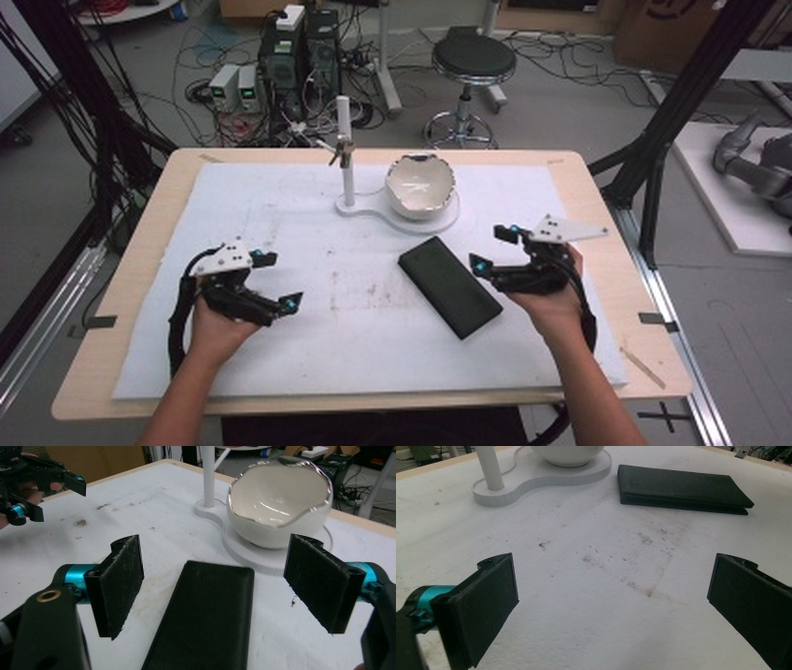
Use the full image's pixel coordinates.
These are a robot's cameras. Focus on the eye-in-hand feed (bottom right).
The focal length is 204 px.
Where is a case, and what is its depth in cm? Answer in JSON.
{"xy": [681, 490], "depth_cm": 28.8}
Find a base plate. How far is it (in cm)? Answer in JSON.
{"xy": [536, 481], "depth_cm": 29.2}
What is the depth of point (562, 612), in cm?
16.2
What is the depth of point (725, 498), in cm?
28.3
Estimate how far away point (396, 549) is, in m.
0.193
